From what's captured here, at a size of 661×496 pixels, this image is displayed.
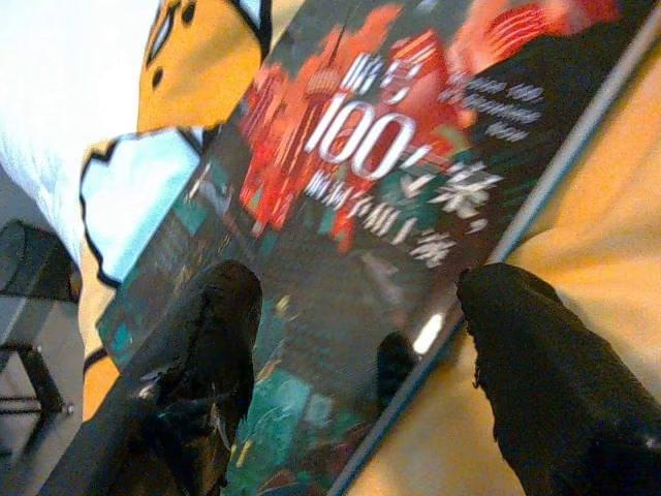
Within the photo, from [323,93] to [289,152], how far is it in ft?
0.086

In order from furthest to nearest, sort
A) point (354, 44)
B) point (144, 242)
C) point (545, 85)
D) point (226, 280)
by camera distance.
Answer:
point (144, 242), point (354, 44), point (545, 85), point (226, 280)

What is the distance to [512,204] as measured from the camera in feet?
0.353

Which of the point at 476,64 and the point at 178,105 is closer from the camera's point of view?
the point at 476,64

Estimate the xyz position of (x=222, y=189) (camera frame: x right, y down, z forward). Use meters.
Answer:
(-0.049, -0.025, 0.185)

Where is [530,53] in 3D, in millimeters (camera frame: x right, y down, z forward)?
(54, -52, 113)

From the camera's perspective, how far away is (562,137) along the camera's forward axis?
10.4 cm

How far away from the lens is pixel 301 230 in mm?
152

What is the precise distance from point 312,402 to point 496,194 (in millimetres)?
82

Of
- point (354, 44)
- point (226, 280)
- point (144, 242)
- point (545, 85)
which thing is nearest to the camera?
point (226, 280)

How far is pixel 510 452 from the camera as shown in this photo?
0.077m

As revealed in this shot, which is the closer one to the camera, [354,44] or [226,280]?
[226,280]

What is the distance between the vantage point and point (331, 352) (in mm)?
131

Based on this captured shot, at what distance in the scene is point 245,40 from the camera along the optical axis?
209 millimetres

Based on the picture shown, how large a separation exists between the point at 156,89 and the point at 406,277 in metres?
0.200

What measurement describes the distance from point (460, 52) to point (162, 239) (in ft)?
0.500

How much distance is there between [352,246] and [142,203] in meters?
0.139

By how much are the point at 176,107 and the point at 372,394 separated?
7.51 inches

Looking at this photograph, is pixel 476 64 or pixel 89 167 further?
pixel 89 167

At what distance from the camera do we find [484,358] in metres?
0.087

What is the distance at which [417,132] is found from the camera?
0.129m

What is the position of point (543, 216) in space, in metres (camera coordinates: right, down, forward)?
(0.055, -0.008, 0.108)

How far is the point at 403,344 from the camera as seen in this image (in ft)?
0.386
